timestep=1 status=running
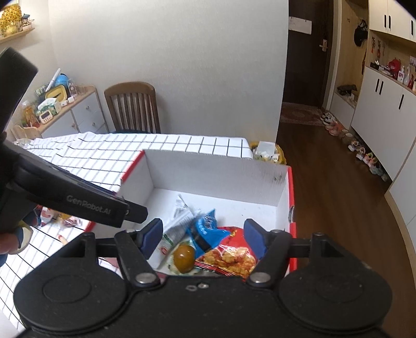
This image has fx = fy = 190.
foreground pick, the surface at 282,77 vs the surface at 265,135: The surface at 282,77
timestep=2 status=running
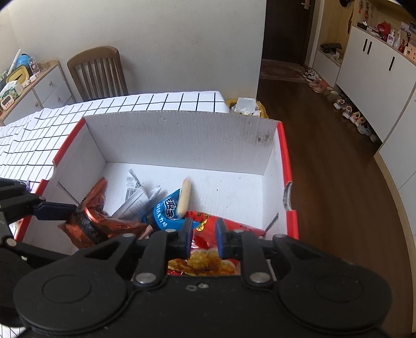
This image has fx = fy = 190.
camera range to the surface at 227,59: 92 cm
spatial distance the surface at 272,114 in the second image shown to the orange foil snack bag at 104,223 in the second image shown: 164 cm
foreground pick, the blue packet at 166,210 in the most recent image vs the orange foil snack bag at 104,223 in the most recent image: The orange foil snack bag
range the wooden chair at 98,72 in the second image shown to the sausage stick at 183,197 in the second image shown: 112 cm
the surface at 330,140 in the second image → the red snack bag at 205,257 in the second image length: 162 cm
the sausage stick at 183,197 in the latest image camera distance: 23 cm
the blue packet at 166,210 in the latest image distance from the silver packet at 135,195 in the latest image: 5 cm
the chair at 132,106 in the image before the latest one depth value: 117 cm
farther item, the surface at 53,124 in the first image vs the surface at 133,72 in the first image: The surface at 133,72 in the first image
